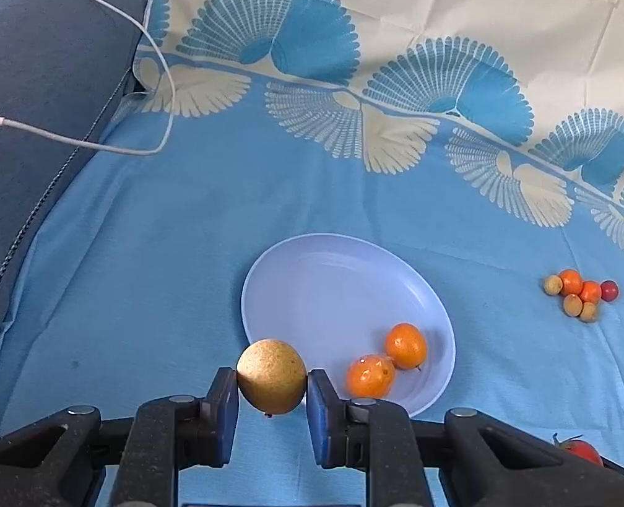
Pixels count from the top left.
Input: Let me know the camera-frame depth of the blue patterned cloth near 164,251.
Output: roughly 15.6 inches
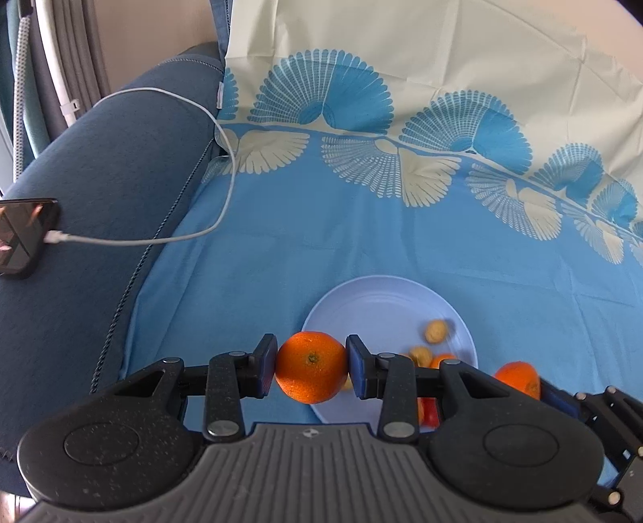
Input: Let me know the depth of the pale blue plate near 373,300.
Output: roughly 13.0 inches
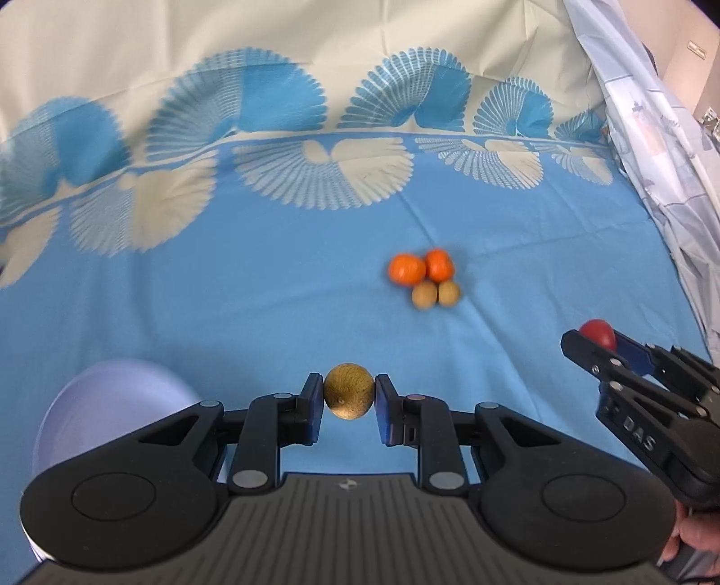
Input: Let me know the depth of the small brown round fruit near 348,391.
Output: roughly 5.1 inches
